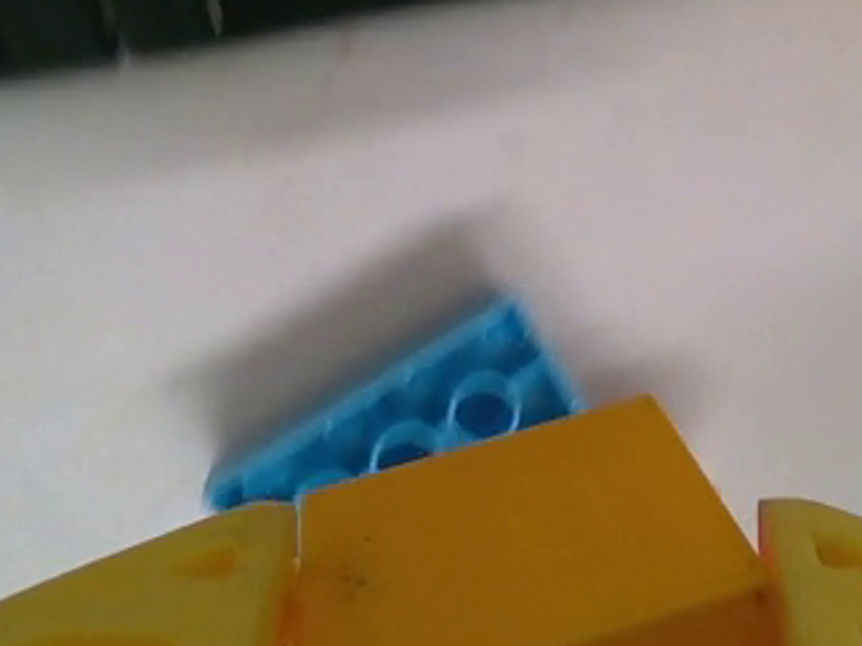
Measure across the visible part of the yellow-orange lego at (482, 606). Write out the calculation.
Physical size ≈ 3.6 cm
Edges: (296, 606), (778, 606)
Size in pixels = 778 − 296 = 482 px
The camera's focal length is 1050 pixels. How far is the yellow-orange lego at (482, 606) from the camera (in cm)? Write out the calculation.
Distance from the camera = focal length × physical size / size in pixels = 1050 × 3.6 / 482 = 7.8 cm
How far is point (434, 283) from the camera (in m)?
0.207
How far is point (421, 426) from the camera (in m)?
0.185
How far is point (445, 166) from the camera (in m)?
0.207
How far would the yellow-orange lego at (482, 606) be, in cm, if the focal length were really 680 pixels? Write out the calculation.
Distance from the camera = focal length × physical size / size in pixels = 680 × 3.6 / 482 = 5.1 cm
